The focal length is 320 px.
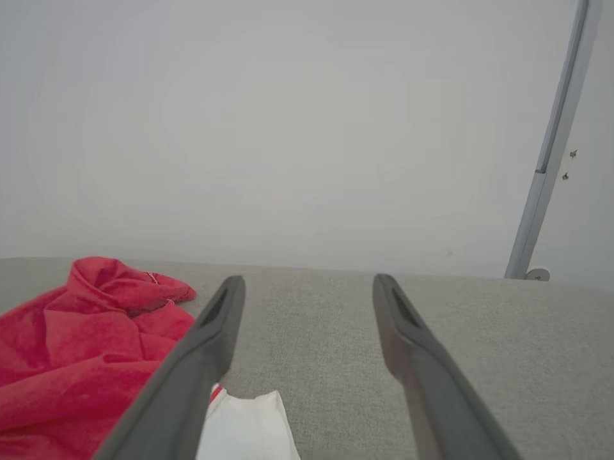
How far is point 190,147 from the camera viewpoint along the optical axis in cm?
54.4

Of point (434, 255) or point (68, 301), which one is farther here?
point (434, 255)

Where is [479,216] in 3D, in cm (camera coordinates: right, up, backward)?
(29.0, 2.2, -53.8)

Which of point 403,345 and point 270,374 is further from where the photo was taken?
point 270,374

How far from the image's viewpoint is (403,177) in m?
0.525

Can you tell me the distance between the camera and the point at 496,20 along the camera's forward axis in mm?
416

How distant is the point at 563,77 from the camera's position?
47.0 centimetres

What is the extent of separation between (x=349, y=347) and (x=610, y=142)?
0.568 metres

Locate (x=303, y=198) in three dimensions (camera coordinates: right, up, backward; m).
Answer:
(-0.007, 0.055, -0.561)

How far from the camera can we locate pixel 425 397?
6.6 cm

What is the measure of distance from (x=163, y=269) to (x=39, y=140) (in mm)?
383

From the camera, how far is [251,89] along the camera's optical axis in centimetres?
49.2

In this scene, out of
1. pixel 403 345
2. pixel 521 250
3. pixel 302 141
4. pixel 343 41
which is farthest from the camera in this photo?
pixel 521 250

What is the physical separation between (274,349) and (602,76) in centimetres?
62.3

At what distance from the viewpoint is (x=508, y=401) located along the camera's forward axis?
0.816 feet

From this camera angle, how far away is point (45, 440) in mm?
199

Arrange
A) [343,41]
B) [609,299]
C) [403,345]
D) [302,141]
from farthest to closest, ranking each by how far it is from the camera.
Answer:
[302,141]
[343,41]
[609,299]
[403,345]

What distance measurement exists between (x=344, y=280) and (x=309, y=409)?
18.9 centimetres

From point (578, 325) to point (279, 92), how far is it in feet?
1.575

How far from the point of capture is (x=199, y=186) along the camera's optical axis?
575 mm

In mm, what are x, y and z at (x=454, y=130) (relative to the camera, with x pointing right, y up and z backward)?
(224, 152, -484)

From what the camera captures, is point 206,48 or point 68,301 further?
point 206,48

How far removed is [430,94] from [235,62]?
29.6 cm
